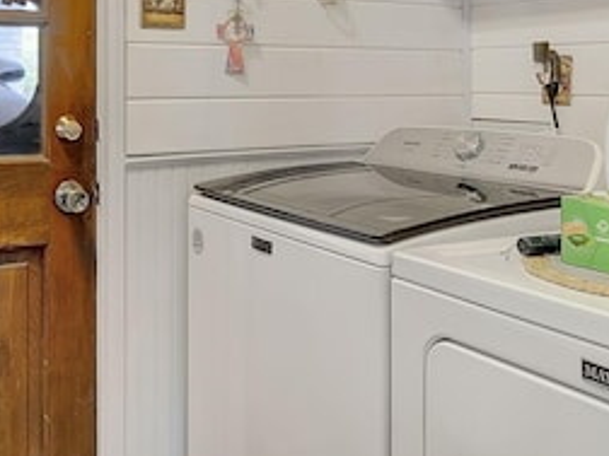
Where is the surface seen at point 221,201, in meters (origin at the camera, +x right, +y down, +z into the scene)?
(-0.19, -0.06, 1.69)

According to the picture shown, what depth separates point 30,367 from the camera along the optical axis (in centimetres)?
170

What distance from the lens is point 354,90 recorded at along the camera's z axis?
6.85 ft

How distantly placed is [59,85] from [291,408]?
864 millimetres

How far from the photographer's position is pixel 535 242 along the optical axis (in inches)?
49.3

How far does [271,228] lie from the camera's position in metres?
1.51

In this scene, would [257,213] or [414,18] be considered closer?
[257,213]

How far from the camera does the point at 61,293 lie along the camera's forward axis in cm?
171

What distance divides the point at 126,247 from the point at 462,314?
0.92 metres

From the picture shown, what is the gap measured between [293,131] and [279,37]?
0.84 ft

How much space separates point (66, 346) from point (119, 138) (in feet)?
1.65

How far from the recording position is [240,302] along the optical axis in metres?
1.63

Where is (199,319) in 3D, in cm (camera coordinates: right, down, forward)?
(-26, 21, 180)

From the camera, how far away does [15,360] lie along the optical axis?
5.52 feet

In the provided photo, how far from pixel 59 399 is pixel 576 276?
3.88 ft

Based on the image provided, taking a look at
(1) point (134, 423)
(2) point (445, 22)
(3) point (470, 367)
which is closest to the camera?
(3) point (470, 367)

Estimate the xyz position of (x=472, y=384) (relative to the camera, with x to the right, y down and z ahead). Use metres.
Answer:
(0.23, 0.21, 1.15)

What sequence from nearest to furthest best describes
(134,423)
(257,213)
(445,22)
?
(257,213)
(134,423)
(445,22)

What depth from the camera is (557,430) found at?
104 centimetres

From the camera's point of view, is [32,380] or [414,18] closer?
[32,380]

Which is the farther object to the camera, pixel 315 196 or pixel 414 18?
pixel 414 18

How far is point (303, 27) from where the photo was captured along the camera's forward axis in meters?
1.96

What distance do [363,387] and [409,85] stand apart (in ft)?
3.68
